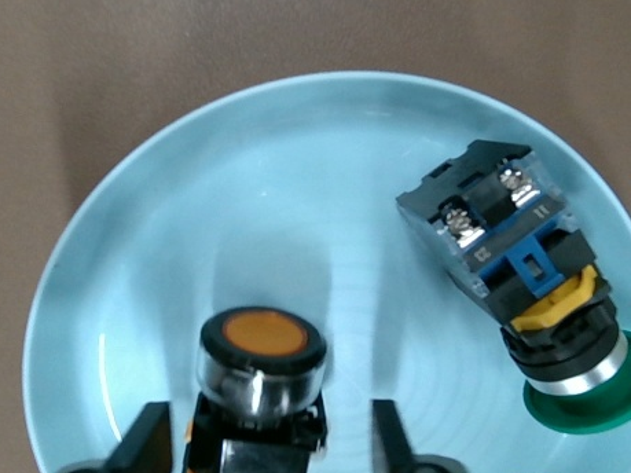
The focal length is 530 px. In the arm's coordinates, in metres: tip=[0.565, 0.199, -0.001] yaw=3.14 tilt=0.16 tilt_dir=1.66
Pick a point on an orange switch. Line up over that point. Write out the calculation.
Orange switch: pixel (253, 417)
Spot straight below the gripper: (271, 426)
Offset right in the picture ≈ -0.003 m
Offset up in the picture ≈ 0.015 m
Picture right, in the arm's axes = (cos(yaw), sin(yaw)) = (cos(3.14), sin(3.14)) = (-1.000, 0.002)
Picture up, in the arm's axes = (-sin(yaw), cos(yaw)) = (-0.002, -1.000)
Move = offset right × picture right + offset up × picture up = -0.003 × (-1.000, 0.002) + 0.015 × (-0.002, -1.000) = (0.003, -0.015) m
New position = tip + move = (0.565, 0.199) + (0.003, -0.015) = (0.568, 0.184) m
Length of the move = √(0.003² + (-0.015)²) = 0.015 m
Lined up already (within 0.02 m)? 0.015 < 0.02, so yes
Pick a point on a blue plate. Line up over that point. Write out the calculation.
Blue plate: pixel (315, 220)
Spot straight below the gripper: (271, 426)
Offset right in the picture ≈ 0.015 m
Offset up in the picture ≈ 0.063 m
Picture right, in the arm's axes = (cos(yaw), sin(yaw)) = (cos(3.14), sin(3.14)) = (-1.000, 0.002)
Picture up, in the arm's axes = (-sin(yaw), cos(yaw)) = (-0.002, -1.000)
Move = offset right × picture right + offset up × picture up = 0.015 × (-1.000, 0.002) + 0.063 × (-0.002, -1.000) = (-0.015, -0.063) m
New position = tip + move = (0.565, 0.199) + (-0.015, -0.063) = (0.550, 0.136) m
Length of the move = √((-0.015)² + (-0.063)²) = 0.065 m
Lined up already (within 0.02 m)? 0.065 ≥ 0.02, so no
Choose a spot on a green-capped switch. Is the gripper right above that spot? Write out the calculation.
Green-capped switch: pixel (528, 281)
Spot straight below the gripper: (271, 426)
Offset right in the picture ≈ 0.065 m
Offset up in the picture ≈ 0.055 m
Picture right, in the arm's axes = (cos(yaw), sin(yaw)) = (cos(3.14), sin(3.14)) = (-1.000, 0.002)
Picture up, in the arm's axes = (-sin(yaw), cos(yaw)) = (-0.002, -1.000)
Move = offset right × picture right + offset up × picture up = 0.065 × (-1.000, 0.002) + 0.055 × (-0.002, -1.000) = (-0.065, -0.055) m
New position = tip + move = (0.565, 0.199) + (-0.065, -0.055) = (0.500, 0.144) m
Length of the move = √((-0.065)² + (-0.055)²) = 0.085 m
Lined up (within 0.02 m)? 0.085 ≥ 0.02, so no
